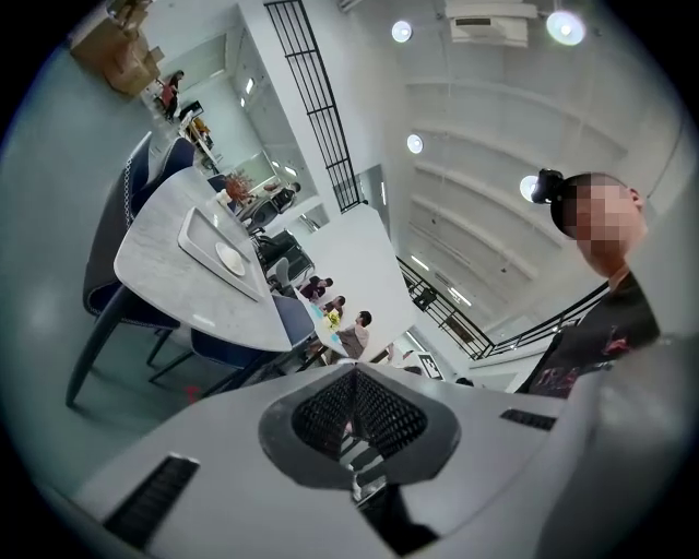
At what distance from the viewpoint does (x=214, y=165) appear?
3.963 meters

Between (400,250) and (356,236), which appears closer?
(356,236)

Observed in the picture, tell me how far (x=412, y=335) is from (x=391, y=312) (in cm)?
172.4

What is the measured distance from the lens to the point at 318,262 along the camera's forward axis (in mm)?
3805

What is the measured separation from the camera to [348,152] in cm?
395.2

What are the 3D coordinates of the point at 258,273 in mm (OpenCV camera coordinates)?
(-515, -43, 841)

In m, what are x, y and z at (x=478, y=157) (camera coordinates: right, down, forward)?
(3.203, -3.117, 2.953)

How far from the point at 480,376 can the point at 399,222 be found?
236.67 inches

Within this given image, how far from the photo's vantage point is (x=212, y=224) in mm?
530

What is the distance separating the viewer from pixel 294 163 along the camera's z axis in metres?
4.141

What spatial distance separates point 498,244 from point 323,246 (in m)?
5.034

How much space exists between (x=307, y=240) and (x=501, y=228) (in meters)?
5.423

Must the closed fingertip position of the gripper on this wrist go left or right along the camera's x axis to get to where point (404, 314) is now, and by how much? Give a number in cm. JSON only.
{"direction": "right", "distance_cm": 100.8}

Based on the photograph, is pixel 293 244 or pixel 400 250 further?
pixel 400 250

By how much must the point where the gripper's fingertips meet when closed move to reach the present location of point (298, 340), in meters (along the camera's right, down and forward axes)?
(-0.279, 0.249, 0.688)

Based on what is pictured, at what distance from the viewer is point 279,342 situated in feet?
1.837

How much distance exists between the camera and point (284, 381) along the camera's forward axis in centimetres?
8.0

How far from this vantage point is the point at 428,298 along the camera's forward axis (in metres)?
4.737

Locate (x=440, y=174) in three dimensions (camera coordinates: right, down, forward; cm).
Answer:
(274.1, -330.7, 420.4)

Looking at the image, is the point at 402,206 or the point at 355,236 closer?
the point at 355,236

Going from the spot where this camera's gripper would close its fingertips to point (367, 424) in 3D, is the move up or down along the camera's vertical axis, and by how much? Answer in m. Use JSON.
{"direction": "down", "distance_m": 0.040}

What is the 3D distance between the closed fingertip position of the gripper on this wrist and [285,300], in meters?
1.003

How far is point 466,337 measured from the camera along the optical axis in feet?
12.971

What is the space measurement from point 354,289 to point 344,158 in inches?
146.39

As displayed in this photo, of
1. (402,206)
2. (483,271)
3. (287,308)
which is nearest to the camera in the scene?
(287,308)

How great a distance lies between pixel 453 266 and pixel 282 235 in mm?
6054

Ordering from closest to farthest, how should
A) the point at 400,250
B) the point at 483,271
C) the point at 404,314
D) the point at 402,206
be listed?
the point at 404,314, the point at 483,271, the point at 402,206, the point at 400,250
